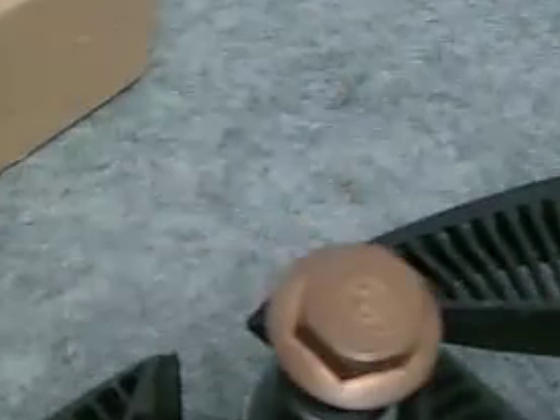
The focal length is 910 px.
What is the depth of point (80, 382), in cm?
27.3
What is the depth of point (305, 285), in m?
0.101
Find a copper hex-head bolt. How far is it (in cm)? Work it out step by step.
Pixel: (354, 317)
Endpoints: (266, 327), (441, 327)
Size in pixels = 441 - 266 = 175 px
Physical size: about 2.0 cm
Depth = focal length * physical size / size in pixels = 910 * 2.0 / 175 = 10.4 cm
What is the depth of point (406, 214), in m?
0.338
